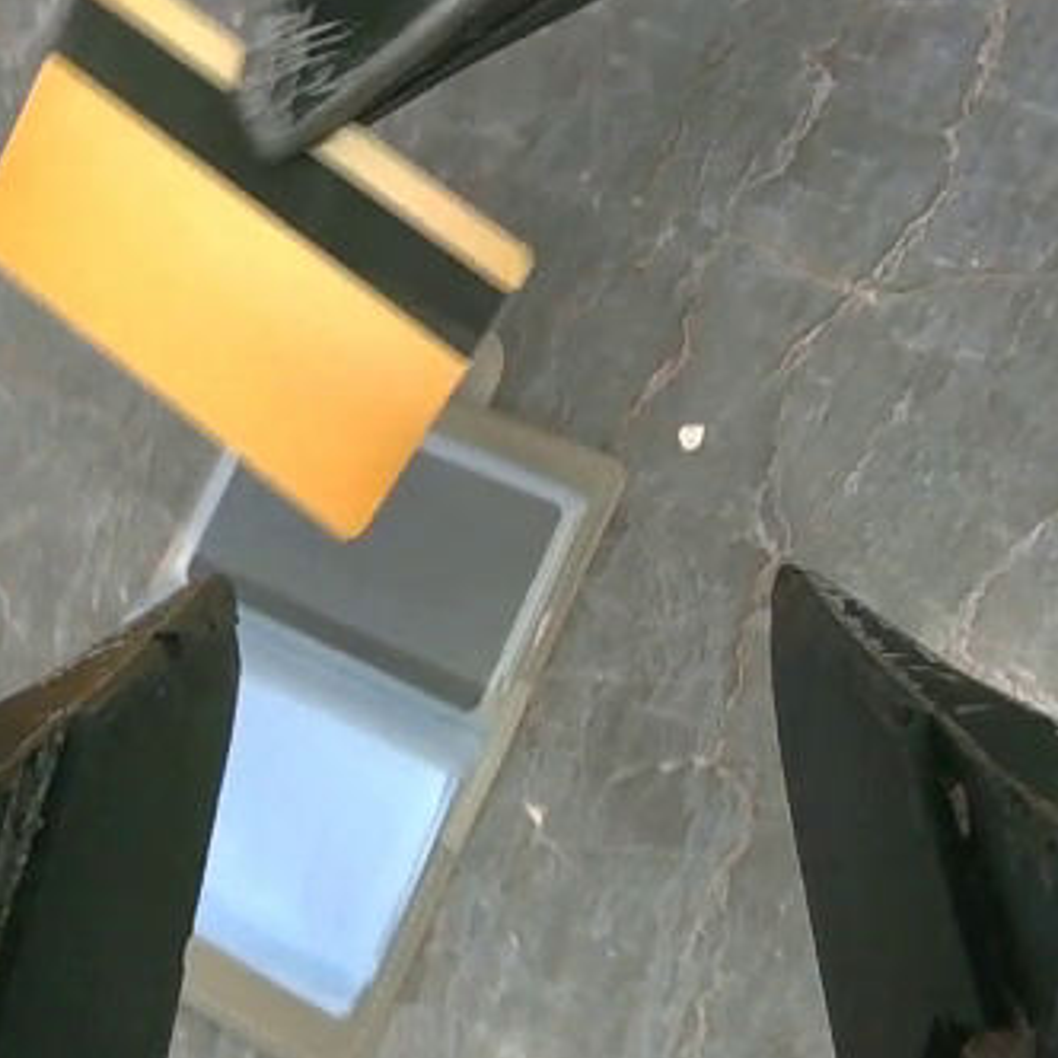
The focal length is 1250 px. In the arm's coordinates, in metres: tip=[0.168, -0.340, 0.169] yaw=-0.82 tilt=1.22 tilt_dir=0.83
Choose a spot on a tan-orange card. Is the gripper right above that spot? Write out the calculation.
Tan-orange card: pixel (304, 301)
Spot straight below the gripper: (656, 756)
Gap right in the picture ≈ -0.034 m
Gap up in the picture ≈ 0.052 m
Picture right, in the arm's axes = (cos(yaw), sin(yaw)) = (cos(-0.82), sin(-0.82)) = (0.682, -0.731)
Picture up, in the arm's axes = (-sin(yaw), cos(yaw)) = (0.731, 0.682)
Move = gap right × picture right + gap up × picture up = -0.034 × (0.682, -0.731) + 0.052 × (0.731, 0.682) = (0.015, 0.060) m
New position = tip + move = (0.168, -0.340) + (0.015, 0.060) = (0.183, -0.280) m
Distance to move = √(0.015² + 0.060²) = 0.062 m
Lined up (within 0.02 m)? 0.062 ≥ 0.02, so no
